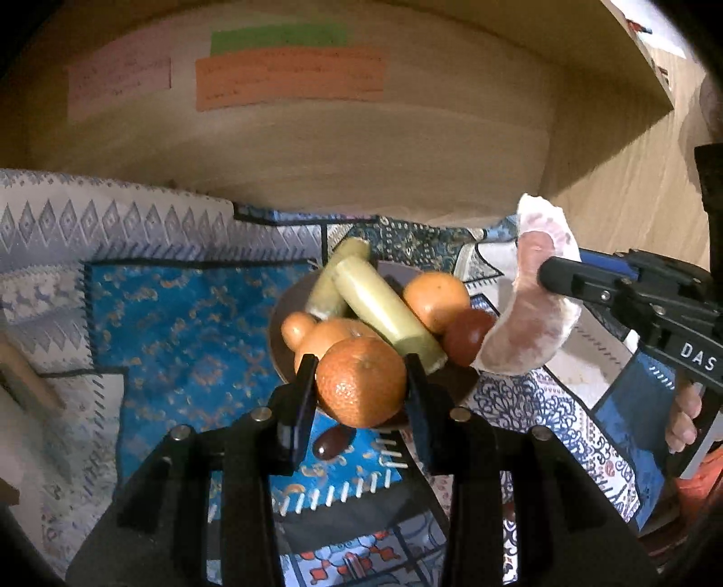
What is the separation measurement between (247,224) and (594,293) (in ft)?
0.926

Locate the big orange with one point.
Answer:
(337, 337)

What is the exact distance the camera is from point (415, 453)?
0.172m

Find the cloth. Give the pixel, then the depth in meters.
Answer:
(180,316), 0.213 meters

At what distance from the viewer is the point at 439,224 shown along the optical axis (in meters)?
0.395

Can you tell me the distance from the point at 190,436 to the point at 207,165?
282 mm

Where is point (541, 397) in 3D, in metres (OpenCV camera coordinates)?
(0.165, 0.097, 0.203)

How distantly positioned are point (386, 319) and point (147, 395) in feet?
0.702

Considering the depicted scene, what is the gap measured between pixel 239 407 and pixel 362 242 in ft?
0.646

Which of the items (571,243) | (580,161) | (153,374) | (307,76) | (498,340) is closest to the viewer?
(571,243)

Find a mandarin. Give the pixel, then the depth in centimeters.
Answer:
[361,381], 9.3 centimeters

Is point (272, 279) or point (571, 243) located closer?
point (571, 243)

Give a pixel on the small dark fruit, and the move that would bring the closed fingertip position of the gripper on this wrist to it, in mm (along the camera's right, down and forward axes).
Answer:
(333, 442), offset (-18, 65, 33)

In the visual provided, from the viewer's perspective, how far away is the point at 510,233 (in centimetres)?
39.0

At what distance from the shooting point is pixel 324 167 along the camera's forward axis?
294mm

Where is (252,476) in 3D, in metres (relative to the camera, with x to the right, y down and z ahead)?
(-0.026, 0.044, 0.052)

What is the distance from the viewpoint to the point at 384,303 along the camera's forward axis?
213 millimetres

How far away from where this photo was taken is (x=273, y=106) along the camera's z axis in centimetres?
23.1

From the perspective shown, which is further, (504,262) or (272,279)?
(504,262)

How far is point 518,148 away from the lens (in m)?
0.342

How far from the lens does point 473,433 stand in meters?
0.067

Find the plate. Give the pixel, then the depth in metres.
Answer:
(276, 347), 0.214 metres
